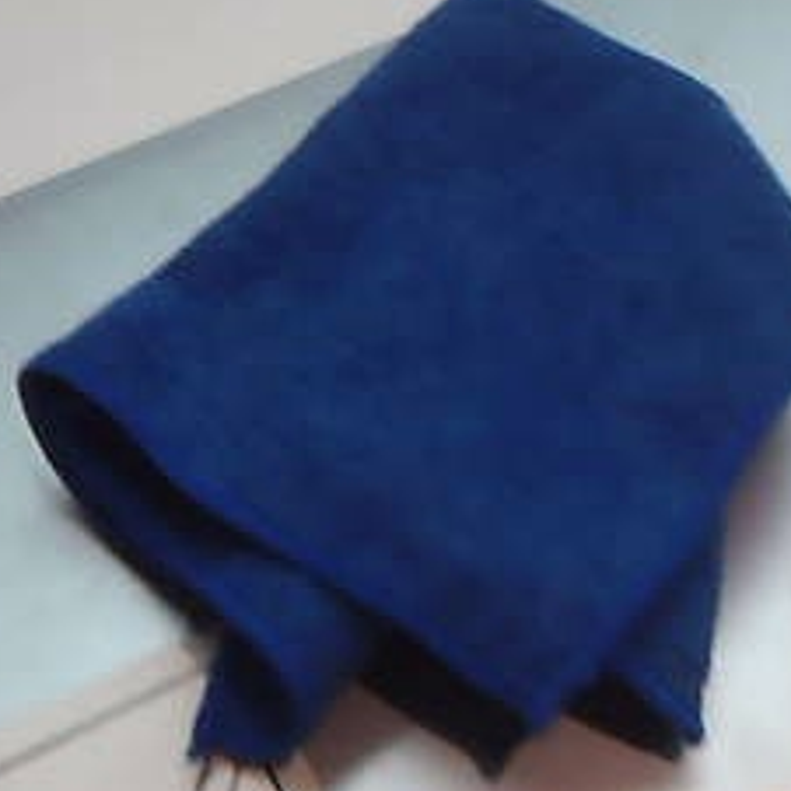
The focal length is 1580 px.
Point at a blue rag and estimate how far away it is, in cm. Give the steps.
Location: (428, 418)
Endpoints: (207, 688), (780, 188)
Size in the image = sqrt((780 - 207)^2 + (688 - 188)^2) = 760 px
Actual size ≈ 15.6 cm
Distance from the camera = focal length * actual size / size in the image = 1580 * 15.6 / 760 = 32.4 cm
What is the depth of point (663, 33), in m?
0.41
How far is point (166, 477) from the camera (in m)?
0.32
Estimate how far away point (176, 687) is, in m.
0.32
